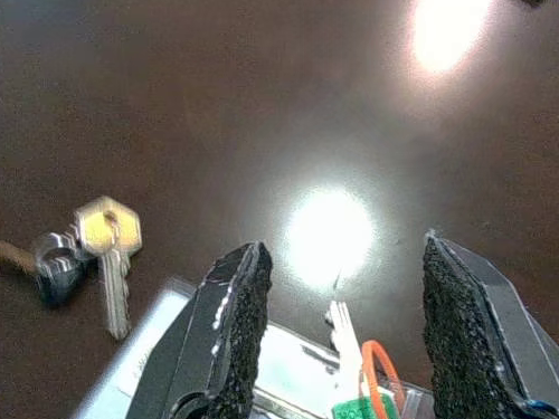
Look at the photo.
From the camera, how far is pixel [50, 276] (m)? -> 0.154 metres
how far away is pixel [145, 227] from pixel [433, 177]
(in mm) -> 117 millimetres
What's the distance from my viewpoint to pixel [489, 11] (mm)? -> 251 millimetres
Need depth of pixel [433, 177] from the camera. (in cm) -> 18.8 centimetres
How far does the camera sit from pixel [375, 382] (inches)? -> 5.2 inches
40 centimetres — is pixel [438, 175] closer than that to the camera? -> Yes
